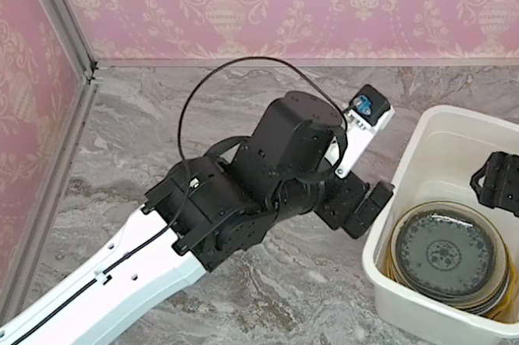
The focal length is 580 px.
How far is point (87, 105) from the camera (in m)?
1.193
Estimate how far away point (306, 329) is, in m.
0.881
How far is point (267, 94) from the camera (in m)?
1.189
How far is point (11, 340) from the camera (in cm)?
40.9
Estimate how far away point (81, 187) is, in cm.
104.7
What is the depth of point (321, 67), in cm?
123.8
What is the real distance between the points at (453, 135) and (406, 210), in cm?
14.3
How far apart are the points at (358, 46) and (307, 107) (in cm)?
76.0
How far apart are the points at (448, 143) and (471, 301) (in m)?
0.246
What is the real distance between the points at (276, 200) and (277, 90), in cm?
69.4
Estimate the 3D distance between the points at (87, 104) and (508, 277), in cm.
88.4
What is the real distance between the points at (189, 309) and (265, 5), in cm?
59.1
